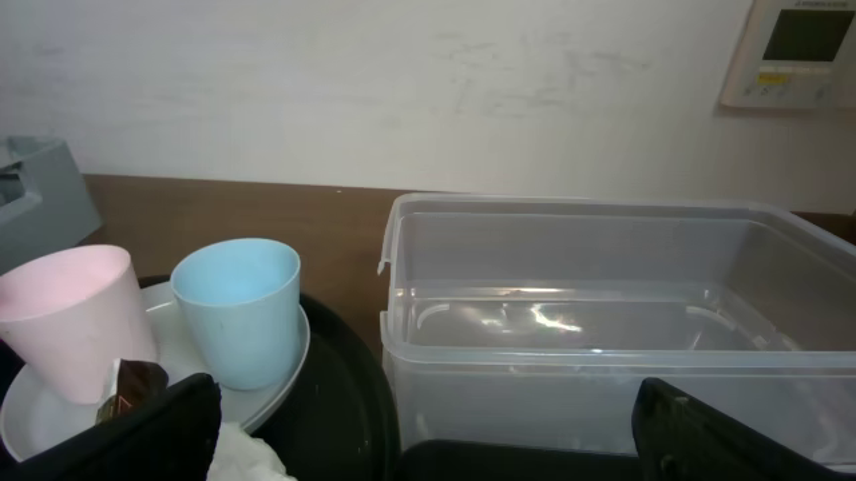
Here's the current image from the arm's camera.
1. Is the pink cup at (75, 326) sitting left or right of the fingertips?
left
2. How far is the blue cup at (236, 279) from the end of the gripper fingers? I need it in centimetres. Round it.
approximately 24cm
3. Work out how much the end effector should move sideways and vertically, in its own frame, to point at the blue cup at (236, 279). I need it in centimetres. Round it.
left by 13cm, down by 8cm
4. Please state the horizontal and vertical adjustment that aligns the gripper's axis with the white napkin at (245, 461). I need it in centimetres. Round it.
left by 9cm, down by 11cm
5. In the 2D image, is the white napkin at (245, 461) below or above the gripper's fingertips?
below
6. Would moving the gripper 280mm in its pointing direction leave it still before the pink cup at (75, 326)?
no
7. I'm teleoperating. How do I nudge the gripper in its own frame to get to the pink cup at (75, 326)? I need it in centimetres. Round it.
left by 20cm, down by 7cm, forward by 12cm
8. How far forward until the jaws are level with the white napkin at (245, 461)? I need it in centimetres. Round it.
approximately 7cm
